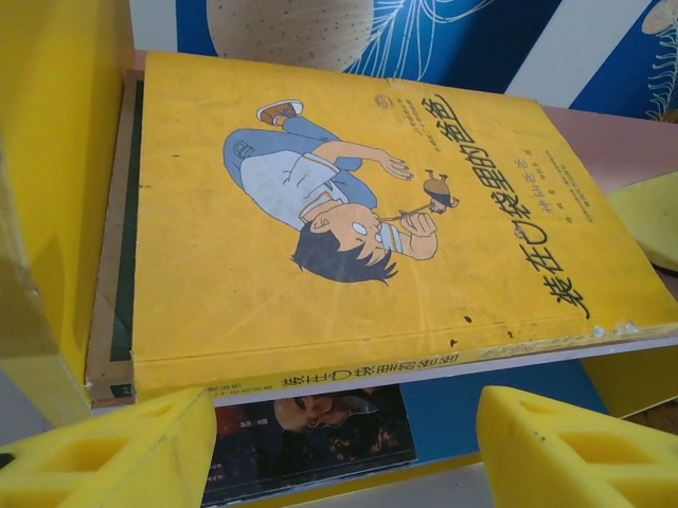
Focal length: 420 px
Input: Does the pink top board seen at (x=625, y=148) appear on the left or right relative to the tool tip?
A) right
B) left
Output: A
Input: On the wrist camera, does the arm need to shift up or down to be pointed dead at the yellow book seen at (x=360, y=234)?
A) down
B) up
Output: B
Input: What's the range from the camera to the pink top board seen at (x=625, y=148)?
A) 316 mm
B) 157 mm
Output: A
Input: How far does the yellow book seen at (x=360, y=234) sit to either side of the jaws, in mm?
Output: Right 6 mm.
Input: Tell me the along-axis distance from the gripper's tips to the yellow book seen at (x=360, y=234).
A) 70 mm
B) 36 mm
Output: A
